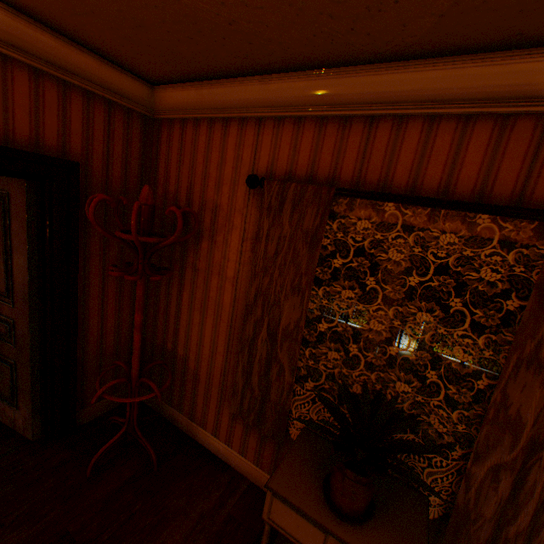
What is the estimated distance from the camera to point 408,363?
14.0m

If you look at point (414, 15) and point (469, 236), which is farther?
point (469, 236)

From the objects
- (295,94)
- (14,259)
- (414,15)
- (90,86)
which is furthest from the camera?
(14,259)

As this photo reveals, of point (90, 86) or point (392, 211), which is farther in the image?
point (90, 86)

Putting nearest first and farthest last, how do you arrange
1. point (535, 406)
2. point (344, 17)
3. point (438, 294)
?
1. point (344, 17)
2. point (535, 406)
3. point (438, 294)

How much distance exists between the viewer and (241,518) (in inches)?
82.9

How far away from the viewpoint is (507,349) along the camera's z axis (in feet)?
5.94

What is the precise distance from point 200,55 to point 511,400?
103 inches

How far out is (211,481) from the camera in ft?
7.68

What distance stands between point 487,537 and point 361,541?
753mm

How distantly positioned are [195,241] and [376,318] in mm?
1626

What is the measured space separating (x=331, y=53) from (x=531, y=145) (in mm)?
1104

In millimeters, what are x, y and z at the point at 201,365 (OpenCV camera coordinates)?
(-675, 886, 2588)

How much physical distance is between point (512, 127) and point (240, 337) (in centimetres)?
216

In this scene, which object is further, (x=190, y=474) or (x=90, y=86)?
(x=190, y=474)

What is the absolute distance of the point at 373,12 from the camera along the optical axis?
115 centimetres

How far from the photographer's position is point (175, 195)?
8.25 ft

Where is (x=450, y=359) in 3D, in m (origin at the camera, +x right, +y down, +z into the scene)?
(9.16, 4.51, 13.93)

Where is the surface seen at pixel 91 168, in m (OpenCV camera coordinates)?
(-1.45, -0.83, 2.19)

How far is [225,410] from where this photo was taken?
8.17ft

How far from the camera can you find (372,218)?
5.53ft

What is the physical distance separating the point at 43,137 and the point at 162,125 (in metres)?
0.94

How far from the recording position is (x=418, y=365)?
13883mm
